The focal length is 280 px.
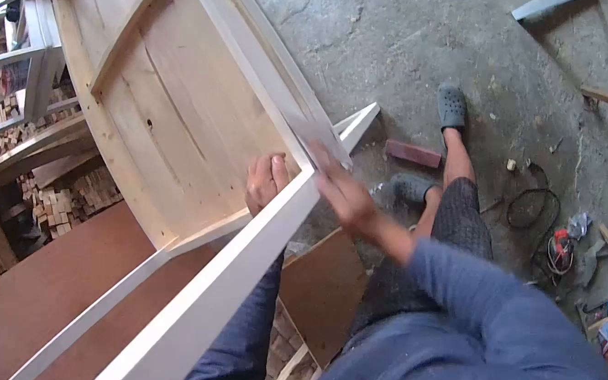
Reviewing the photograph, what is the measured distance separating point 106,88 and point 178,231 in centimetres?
47.3

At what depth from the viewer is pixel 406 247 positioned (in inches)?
15.24

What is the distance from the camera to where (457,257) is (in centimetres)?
35.5

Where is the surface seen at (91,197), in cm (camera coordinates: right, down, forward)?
(-162.8, 7.6, 169.3)

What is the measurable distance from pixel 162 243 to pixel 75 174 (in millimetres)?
1612

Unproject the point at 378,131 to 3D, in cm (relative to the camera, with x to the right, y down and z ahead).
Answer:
(33.6, -26.3, 121.8)

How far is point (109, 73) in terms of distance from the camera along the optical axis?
0.600 meters

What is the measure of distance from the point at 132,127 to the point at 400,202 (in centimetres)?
113.4

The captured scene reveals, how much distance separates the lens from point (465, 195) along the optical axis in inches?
25.84

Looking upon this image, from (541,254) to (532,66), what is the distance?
1.000m

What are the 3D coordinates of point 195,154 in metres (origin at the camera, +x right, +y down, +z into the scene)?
(-0.246, -0.078, 0.598)

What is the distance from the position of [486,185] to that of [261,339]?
47.66 inches

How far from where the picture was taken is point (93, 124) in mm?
631

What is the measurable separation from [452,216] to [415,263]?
0.294 meters

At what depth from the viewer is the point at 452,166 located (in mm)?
833

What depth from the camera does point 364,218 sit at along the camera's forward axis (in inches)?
15.21

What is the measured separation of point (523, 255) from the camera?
1156 mm

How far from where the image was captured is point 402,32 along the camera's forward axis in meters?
0.982
